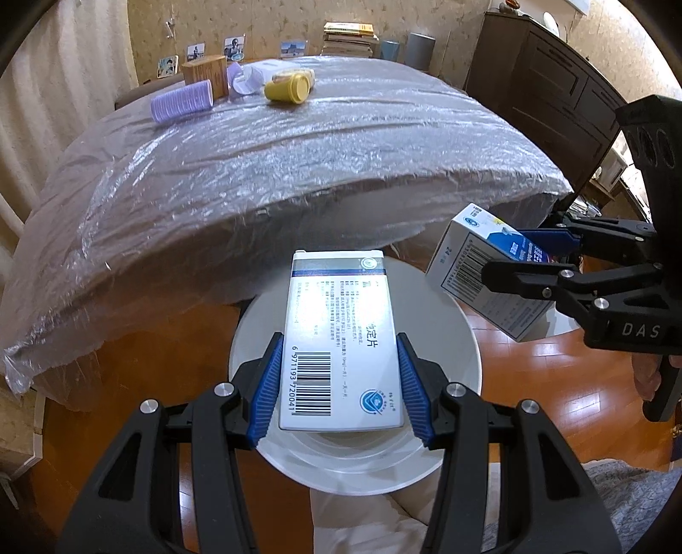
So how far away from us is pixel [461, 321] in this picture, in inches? About 11.2 inches.
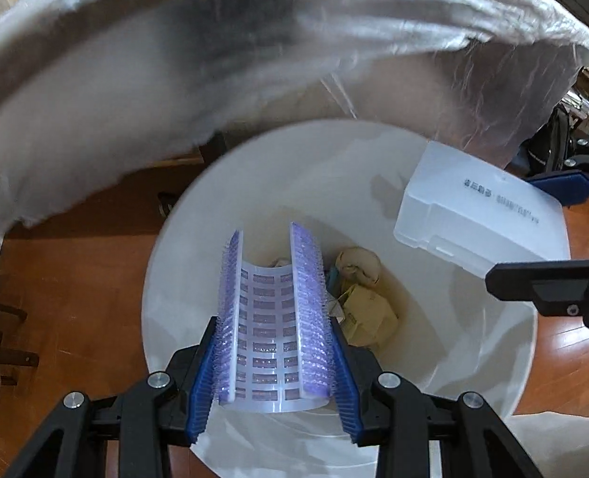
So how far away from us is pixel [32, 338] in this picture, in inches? About 30.1 inches.
